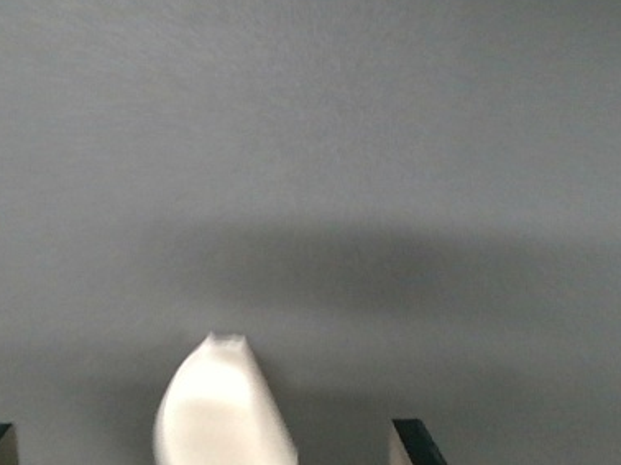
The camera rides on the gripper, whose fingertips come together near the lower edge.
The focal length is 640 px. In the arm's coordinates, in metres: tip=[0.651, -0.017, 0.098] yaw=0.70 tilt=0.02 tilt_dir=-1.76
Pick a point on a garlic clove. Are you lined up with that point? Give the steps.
Garlic clove: pixel (225, 442)
Spot straight below the gripper: (221, 368)
Error right in the picture ≈ 0.001 m
Error up in the picture ≈ -0.025 m
Picture right, in the arm's axes = (cos(yaw), sin(yaw)) = (cos(0.70), sin(0.70)) = (0.765, 0.644)
Picture up, in the arm's axes = (-sin(yaw), cos(yaw)) = (-0.644, 0.765)
Move = error right × picture right + error up × picture up = 0.001 × (0.765, 0.644) + (-0.025) × (-0.644, 0.765) = (0.017, -0.018) m
New position = tip + move = (0.651, -0.017) + (0.017, -0.018) = (0.668, -0.035) m
Distance to move = √(0.017² + (-0.018)²) = 0.025 m
Lined up (within 0.02 m)? 0.025 ≥ 0.02, so no
